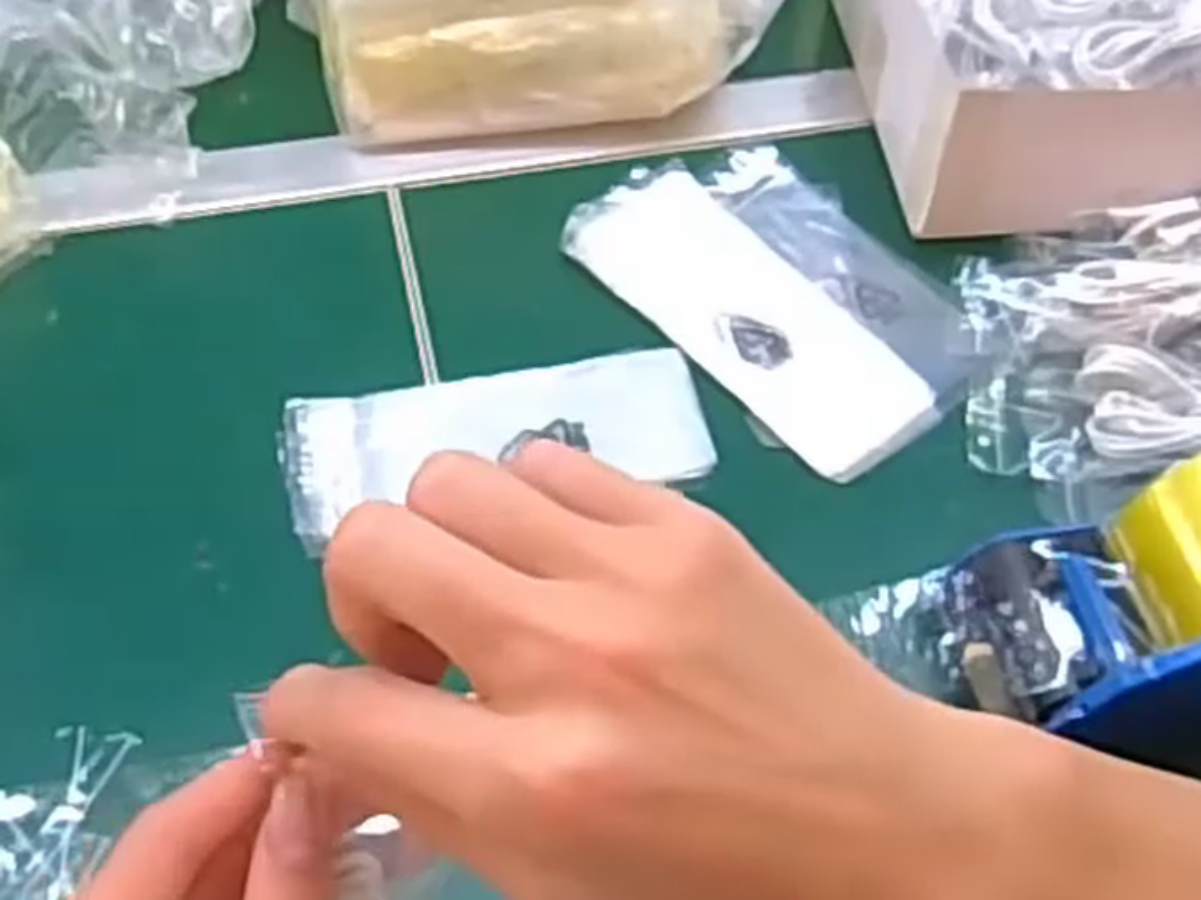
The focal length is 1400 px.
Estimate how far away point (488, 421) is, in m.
0.586
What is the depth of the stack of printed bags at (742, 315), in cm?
64.5
